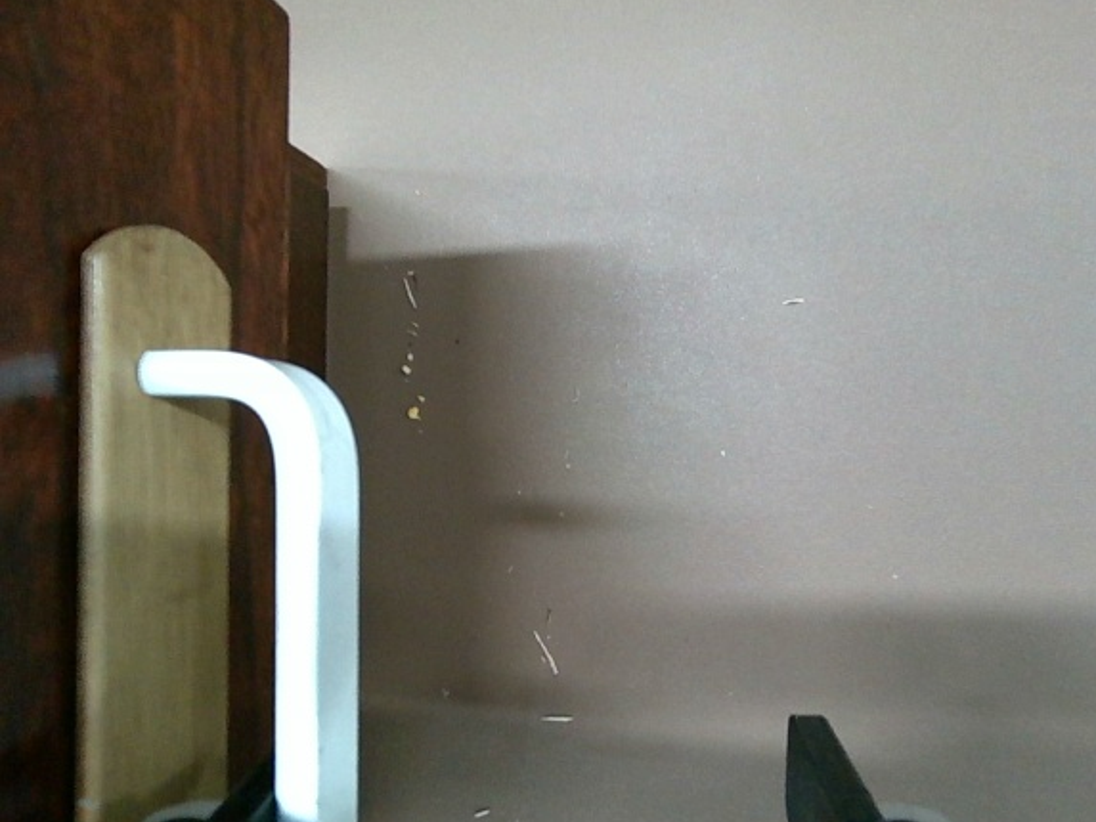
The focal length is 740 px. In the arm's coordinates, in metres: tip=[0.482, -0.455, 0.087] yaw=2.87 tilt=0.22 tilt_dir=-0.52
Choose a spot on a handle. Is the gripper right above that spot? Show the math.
Handle: pixel (316, 616)
Spot straight below the gripper: (646, 619)
Gap right in the picture ≈ -0.023 m
Gap up in the picture ≈ 0.039 m
Picture right, in the arm's axes = (cos(yaw), sin(yaw)) = (cos(2.87), sin(2.87)) = (-0.963, 0.268)
Picture up, in the arm's axes = (-sin(yaw), cos(yaw)) = (-0.268, -0.963)
Move = gap right · picture right + gap up · picture up = -0.023 · (-0.963, 0.268) + 0.039 · (-0.268, -0.963) = (0.012, -0.044) m
New position = tip + move = (0.482, -0.455) + (0.012, -0.044) = (0.494, -0.499) m
Length of the move = √(0.012² + (-0.044)²) = 0.046 m
Lined up (within 0.02 m)? 0.046 ≥ 0.02, so no
